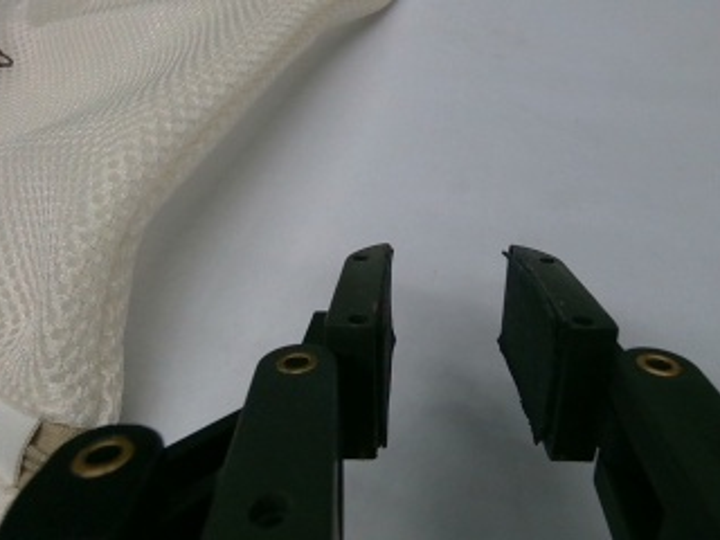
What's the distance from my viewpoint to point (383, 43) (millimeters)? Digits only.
219
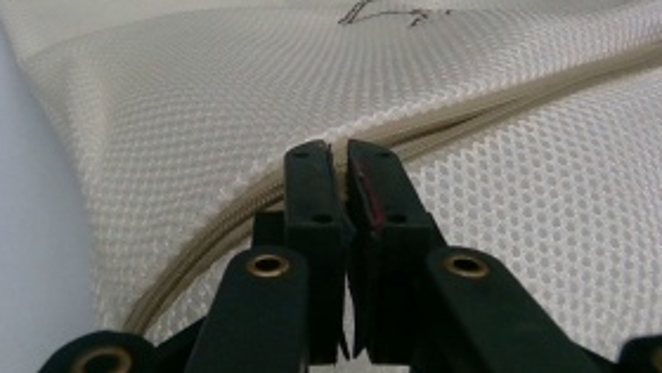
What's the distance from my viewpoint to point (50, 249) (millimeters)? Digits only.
211
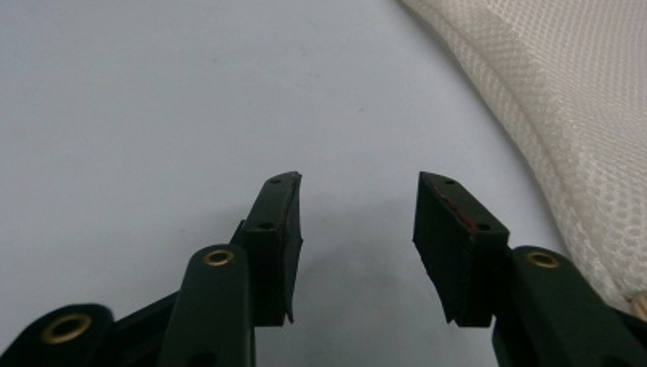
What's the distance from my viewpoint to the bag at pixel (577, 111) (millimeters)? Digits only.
155
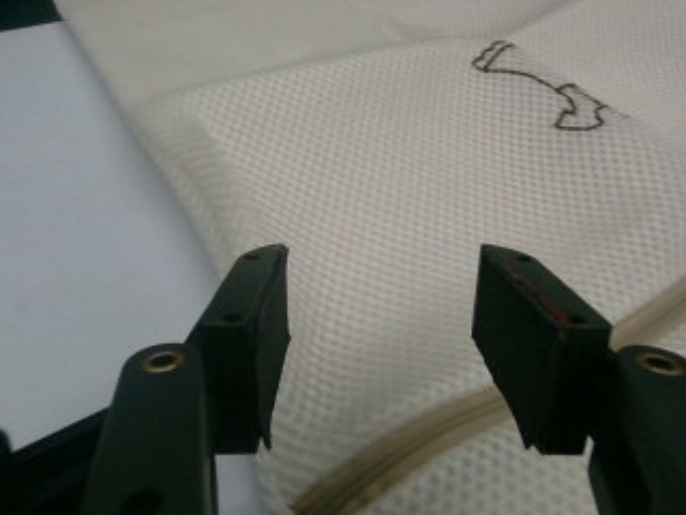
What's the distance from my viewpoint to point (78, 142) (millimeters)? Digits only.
220
